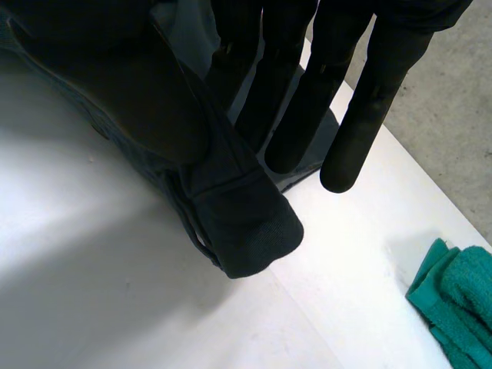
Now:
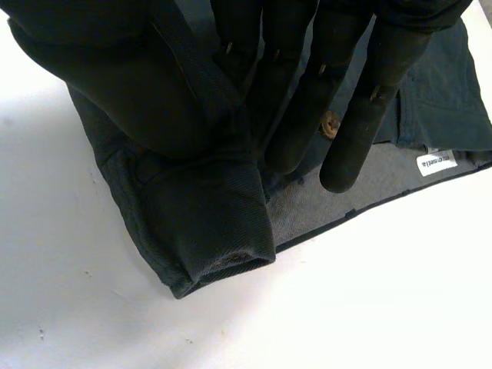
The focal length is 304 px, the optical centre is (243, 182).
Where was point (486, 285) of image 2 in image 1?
[369, 269]
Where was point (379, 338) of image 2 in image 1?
[284, 346]
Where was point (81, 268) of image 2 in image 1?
out of view
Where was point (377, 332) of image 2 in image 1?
[281, 341]
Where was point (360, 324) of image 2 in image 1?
[264, 340]
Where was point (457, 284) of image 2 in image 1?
[344, 277]
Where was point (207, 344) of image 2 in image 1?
out of view
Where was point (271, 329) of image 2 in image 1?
out of view
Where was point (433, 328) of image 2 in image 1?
[331, 320]
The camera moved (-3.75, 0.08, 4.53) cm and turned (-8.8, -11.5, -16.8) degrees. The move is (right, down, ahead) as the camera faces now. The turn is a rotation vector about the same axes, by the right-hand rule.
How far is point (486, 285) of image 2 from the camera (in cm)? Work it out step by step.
Match in image 1: (369, 269)
Lens distortion: small
Without the rotation = (369, 269) rotated by (8.8, 11.5, 16.8) degrees = (413, 270)
Disparity in x = 413 − 486 = -73 px
Pixels from centre = 413 − 243 = 170 px
Depth = (focal length × move right − pixels from centre × move ahead) / disparity = (304 × (-3.75) − 170 × 4.53) / (-73) = (-1140 − 770.1) / (-73) = -1910.1 / (-73) = 26.2 cm
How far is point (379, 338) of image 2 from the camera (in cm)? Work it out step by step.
Match in image 1: (284, 346)
Lens distortion: small
Without the rotation = (284, 346) rotated by (8.8, 11.5, 16.8) degrees = (301, 308)
Disparity in x = 301 − 379 = -78 px
Pixels from centre = 301 − 243 = 58 px
Depth = (focal length × move right − pixels from centre × move ahead) / disparity = (304 × (-3.75) − 58 × 4.53) / (-78) = (-1140 − 262.74) / (-78) = -1402.74 / (-78) = 18.0 cm
